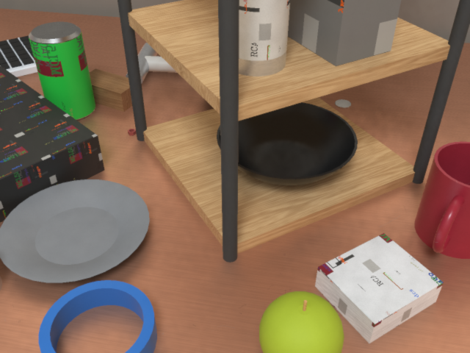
When you look at this photo, can you tell me which of the two, the box at pixel column 377, row 286 or the bowl at pixel column 294, row 145, is positioned farther away from the camera that took it? Answer in a sentence.
Answer: Between the box at pixel column 377, row 286 and the bowl at pixel column 294, row 145, the greater distance from the camera belongs to the bowl.
When you look at this photo, can you tell me which of the two, the block at pixel column 111, row 90 or the spot at pixel column 321, row 273, is positioned farther away from the camera that took it? Answer in a sentence.
Answer: Between the block at pixel column 111, row 90 and the spot at pixel column 321, row 273, the greater distance from the camera belongs to the block at pixel column 111, row 90.
When you look at this photo, can you tell me which of the two, the spot at pixel column 366, row 120 or the spot at pixel column 419, row 170, is positioned farther away from the camera that took it? Answer in a sentence.
Answer: Between the spot at pixel column 366, row 120 and the spot at pixel column 419, row 170, the greater distance from the camera belongs to the spot at pixel column 366, row 120.
When you look at this photo, can you tell me which of the two, the spot at pixel column 296, row 82 or the plate at pixel column 73, row 231, is positioned farther away from the camera that took it? Answer in a sentence.
Answer: Between the spot at pixel column 296, row 82 and the plate at pixel column 73, row 231, the greater distance from the camera belongs to the plate at pixel column 73, row 231.
When you look at this photo, can you tell me which of the two, the spot at pixel column 48, row 81 or the spot at pixel column 291, row 26, is positioned farther away from the camera that took it? Answer in a sentence.
Answer: Between the spot at pixel column 48, row 81 and the spot at pixel column 291, row 26, the greater distance from the camera belongs to the spot at pixel column 48, row 81.
What's the straight distance from the plate at pixel column 73, row 231 over to the block at pixel column 111, row 90? Roughly is fine. Answer in a sentence.
Answer: Taking depth into account, the plate at pixel column 73, row 231 and the block at pixel column 111, row 90 are 26 cm apart.
How far is the spot at pixel column 6, row 110 from me, looking through this camera? Roughly is fine. Answer in a sentence.
Answer: The distance between the camera and the spot at pixel column 6, row 110 comes out to 64 cm.
